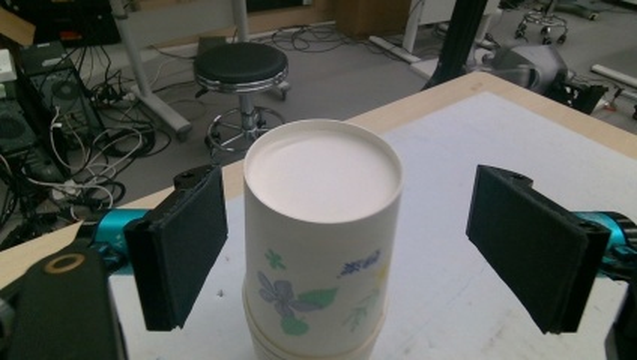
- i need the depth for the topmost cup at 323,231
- ~9.1 centimeters
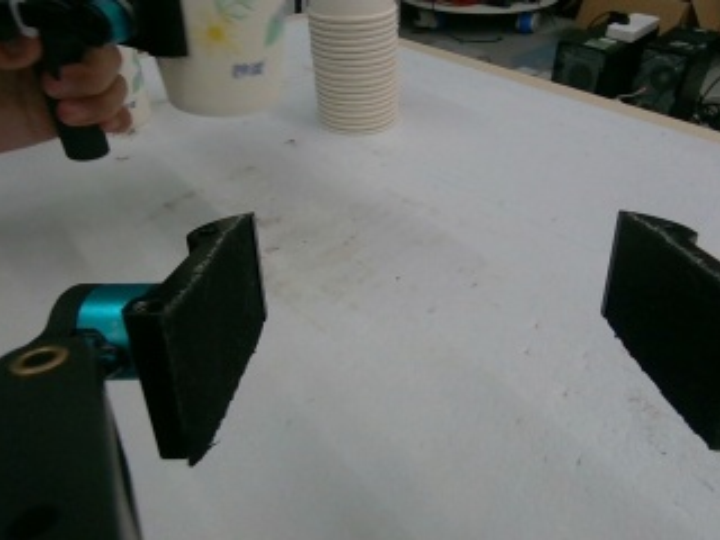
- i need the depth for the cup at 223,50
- ~20.3 centimeters
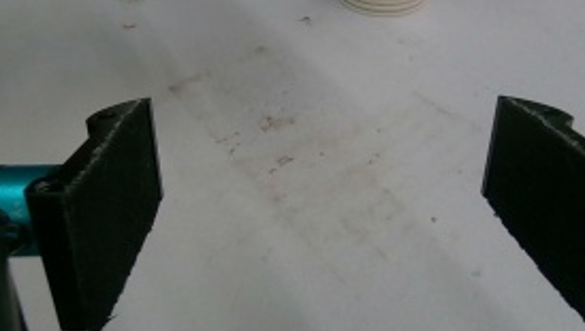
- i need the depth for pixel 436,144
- ~25.9 centimeters
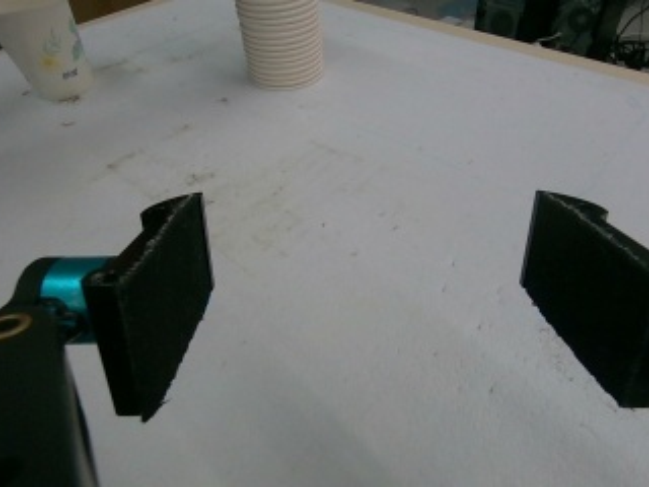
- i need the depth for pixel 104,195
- ~31.1 centimeters
